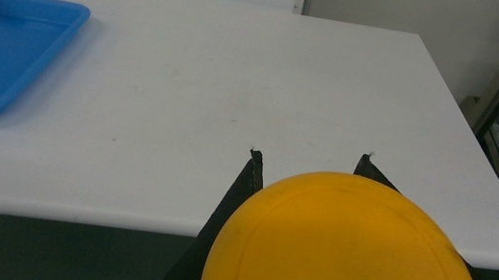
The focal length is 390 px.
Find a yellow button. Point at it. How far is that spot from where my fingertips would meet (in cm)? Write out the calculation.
Where the fingertips would meet: pixel (305, 176), depth ≈ 10.1 cm
Yellow button: pixel (337, 244), depth ≈ 6.6 cm
Ahead = object depth - fingertip depth = 6.6 - 10.1 = -3.5 cm
Right of the fingertips ≈ 0.2 cm
Down from the fingertips ≈ 0.4 cm
Total distance = √(ahead² + right² + down²) = √((-3.5)² + 0.2² + 0.4²) = 3.5 cm
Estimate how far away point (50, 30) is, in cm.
59.0
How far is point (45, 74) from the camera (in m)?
0.513
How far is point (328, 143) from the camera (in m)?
0.505
